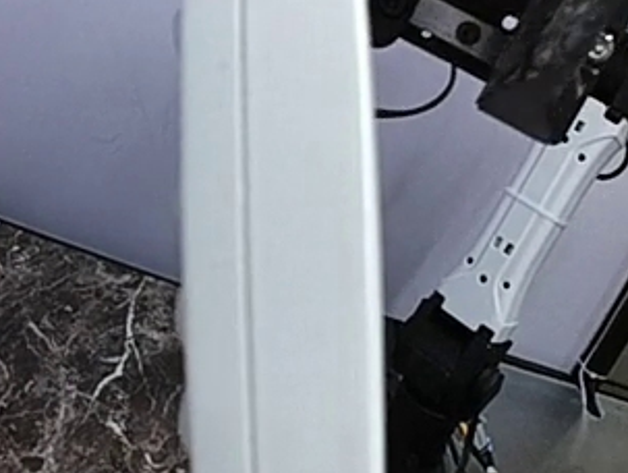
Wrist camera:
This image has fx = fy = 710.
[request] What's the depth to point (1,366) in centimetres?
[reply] Roughly 52.7 cm
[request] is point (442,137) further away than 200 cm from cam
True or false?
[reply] False
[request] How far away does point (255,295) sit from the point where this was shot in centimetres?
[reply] Roughly 5.4 cm
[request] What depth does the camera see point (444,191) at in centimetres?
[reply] Roughly 75.4 cm
